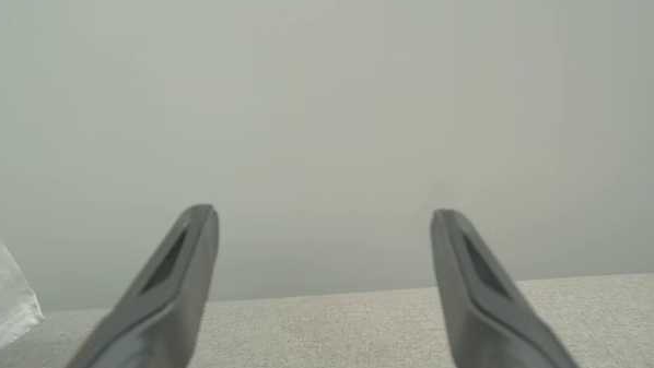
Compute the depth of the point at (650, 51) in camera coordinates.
Somewhere near 22.0 inches.
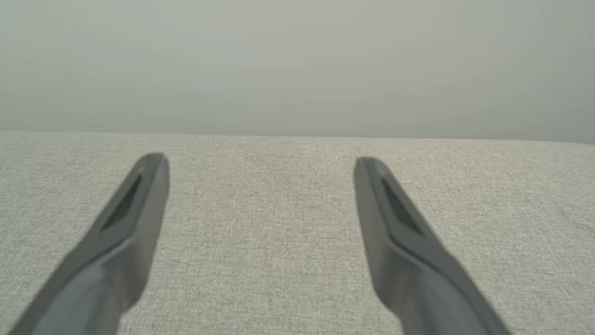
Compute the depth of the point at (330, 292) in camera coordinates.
Somewhere near 11.8 inches.
